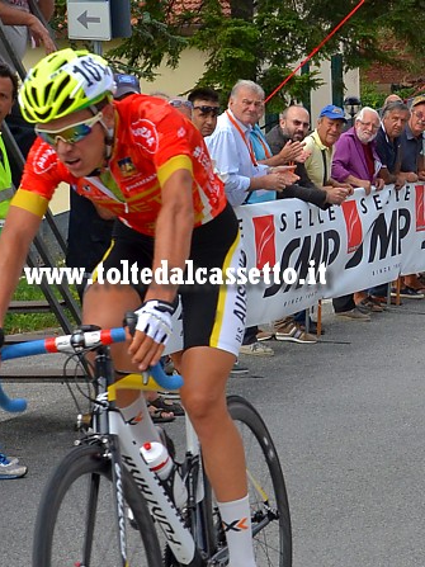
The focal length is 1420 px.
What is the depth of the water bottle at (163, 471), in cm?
448.4
